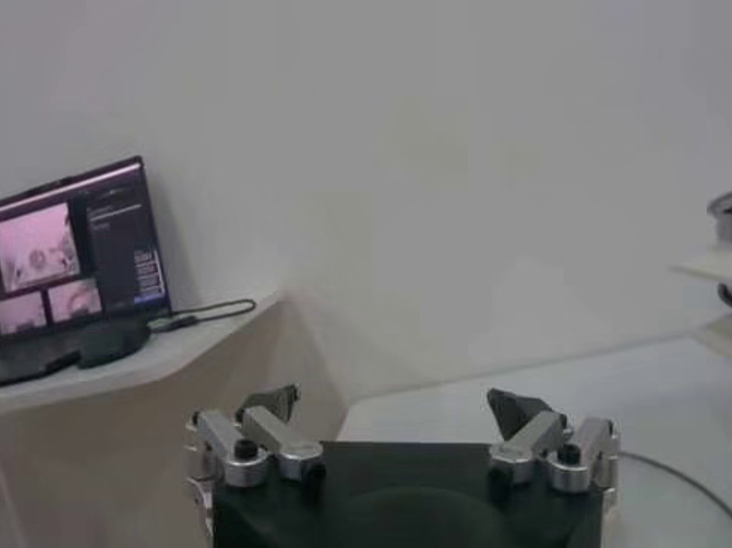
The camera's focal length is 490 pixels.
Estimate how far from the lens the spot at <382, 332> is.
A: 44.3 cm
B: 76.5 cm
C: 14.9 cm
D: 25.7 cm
B

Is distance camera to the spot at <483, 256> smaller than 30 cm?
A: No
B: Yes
A

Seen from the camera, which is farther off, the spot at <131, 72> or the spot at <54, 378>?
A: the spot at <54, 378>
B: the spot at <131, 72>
B

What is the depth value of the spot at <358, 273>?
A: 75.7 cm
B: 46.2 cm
A

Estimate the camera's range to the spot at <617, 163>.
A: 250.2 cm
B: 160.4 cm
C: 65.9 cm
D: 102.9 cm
C

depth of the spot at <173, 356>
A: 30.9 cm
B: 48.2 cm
B

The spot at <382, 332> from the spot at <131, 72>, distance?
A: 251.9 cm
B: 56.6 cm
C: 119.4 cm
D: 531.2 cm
B

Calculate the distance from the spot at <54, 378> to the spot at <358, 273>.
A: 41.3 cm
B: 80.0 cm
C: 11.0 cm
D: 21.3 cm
A

